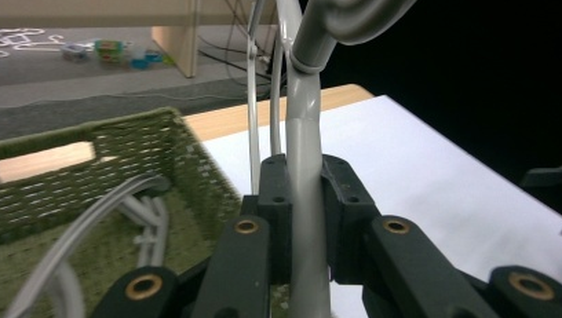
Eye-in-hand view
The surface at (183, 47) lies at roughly 70.1 inches from the camera.
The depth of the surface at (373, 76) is 53.7 inches.
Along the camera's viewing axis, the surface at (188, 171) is 14.1 inches out.
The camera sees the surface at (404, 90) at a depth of 49.5 inches.
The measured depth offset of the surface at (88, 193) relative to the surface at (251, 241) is 11.1 inches.
